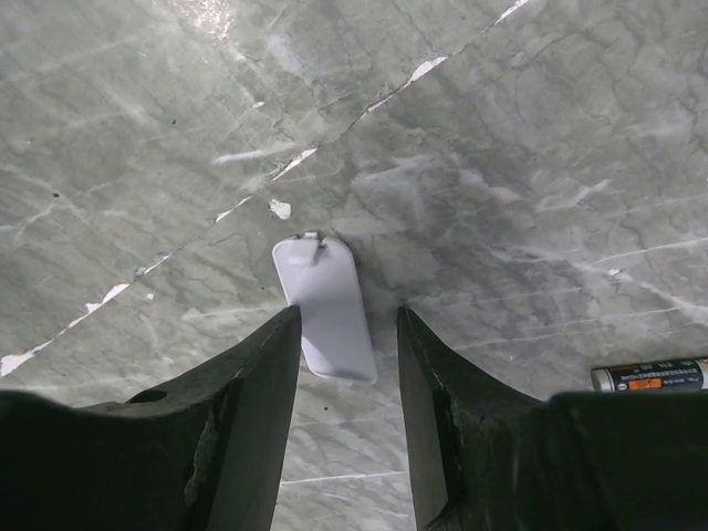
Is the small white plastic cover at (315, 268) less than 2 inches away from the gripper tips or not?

yes

